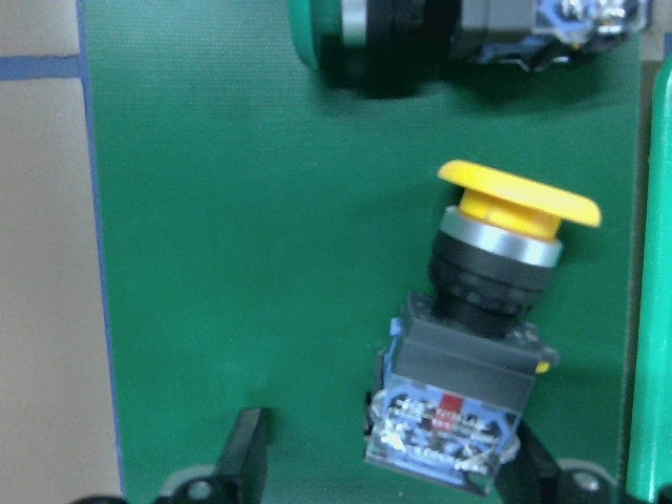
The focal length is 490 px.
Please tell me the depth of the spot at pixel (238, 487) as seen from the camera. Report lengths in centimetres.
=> 10.7
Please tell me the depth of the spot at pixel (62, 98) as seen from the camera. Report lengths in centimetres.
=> 20.7
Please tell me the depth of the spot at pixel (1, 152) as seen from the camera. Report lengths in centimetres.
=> 21.1
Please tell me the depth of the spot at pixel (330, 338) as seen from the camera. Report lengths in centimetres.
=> 17.7
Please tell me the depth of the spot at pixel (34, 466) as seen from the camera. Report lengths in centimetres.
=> 22.9
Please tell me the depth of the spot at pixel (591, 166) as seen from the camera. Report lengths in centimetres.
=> 16.7
